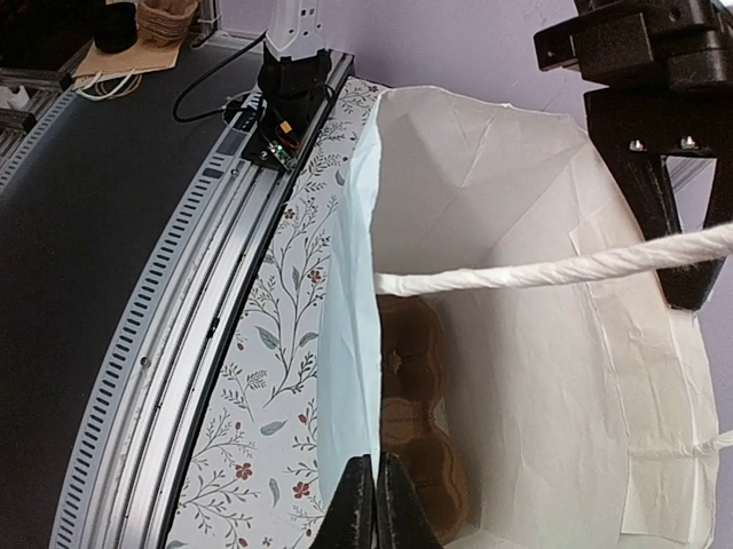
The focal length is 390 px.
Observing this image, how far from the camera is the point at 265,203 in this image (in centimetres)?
49.3

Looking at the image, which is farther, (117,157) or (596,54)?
(117,157)

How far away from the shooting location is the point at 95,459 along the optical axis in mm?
322

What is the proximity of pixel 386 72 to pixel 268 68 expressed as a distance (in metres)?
0.323

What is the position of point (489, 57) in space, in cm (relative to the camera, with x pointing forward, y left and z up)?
(58.9, -21.2, 37.4)

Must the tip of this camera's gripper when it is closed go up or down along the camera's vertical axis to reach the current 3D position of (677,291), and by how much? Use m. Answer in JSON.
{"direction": "up", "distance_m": 0.045}

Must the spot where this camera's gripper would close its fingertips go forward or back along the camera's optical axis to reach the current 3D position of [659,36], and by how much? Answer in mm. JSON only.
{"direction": "back", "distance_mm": 22}

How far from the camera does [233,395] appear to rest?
38.7 centimetres

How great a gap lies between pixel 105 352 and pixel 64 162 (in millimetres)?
324

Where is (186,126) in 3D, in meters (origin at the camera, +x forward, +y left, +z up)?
(0.526, 0.279, 0.223)

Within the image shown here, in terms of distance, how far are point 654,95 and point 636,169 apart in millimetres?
30

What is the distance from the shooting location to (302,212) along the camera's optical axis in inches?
19.60

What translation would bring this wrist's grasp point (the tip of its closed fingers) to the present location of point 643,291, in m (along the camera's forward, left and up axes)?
(0.047, -0.118, 0.044)

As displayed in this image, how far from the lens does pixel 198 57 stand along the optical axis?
0.601 metres

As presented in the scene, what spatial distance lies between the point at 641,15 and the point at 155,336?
0.475m

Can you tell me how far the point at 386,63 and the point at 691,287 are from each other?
0.684 m

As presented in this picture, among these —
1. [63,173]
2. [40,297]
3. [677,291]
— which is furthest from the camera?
[63,173]

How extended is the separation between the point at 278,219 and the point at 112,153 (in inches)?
11.48

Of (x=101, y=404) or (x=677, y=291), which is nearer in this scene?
(x=677, y=291)

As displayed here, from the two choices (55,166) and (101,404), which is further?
(55,166)

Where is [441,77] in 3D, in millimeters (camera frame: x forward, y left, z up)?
(656, -136, 362)

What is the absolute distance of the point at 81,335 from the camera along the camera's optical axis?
1.228ft

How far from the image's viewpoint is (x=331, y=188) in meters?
0.522

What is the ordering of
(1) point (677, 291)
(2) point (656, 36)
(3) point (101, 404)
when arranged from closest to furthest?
(2) point (656, 36) < (1) point (677, 291) < (3) point (101, 404)

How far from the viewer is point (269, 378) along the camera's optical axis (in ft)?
1.324

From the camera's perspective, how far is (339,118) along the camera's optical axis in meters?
0.583

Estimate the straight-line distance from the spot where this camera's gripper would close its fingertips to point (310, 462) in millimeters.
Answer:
323
